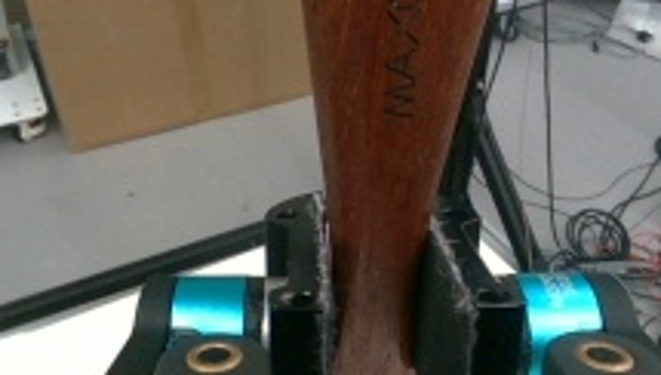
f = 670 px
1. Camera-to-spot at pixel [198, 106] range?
6.2ft
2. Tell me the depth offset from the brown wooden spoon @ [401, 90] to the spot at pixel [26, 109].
5.7ft
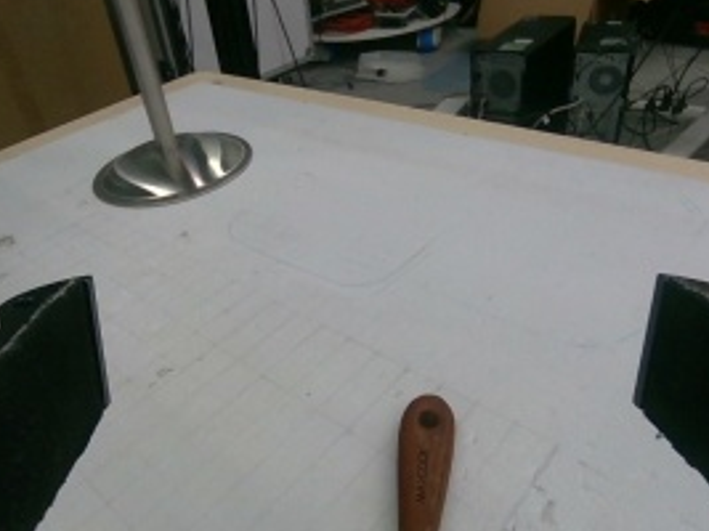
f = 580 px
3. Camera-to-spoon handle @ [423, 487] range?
0.7ft
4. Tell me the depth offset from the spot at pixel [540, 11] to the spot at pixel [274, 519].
-7.3ft
